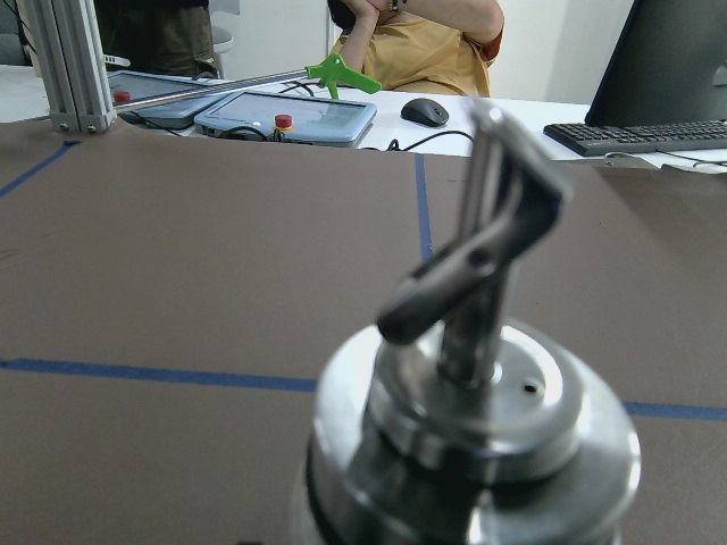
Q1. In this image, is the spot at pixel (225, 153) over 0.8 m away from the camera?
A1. No

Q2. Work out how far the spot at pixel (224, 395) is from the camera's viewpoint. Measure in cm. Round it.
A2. ~30 cm

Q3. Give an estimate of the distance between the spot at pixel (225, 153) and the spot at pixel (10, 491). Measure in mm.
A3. ~439 mm

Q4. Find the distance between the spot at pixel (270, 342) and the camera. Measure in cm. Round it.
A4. ~34 cm

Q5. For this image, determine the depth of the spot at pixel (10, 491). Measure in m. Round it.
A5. ~0.24 m

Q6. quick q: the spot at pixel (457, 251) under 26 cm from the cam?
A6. Yes

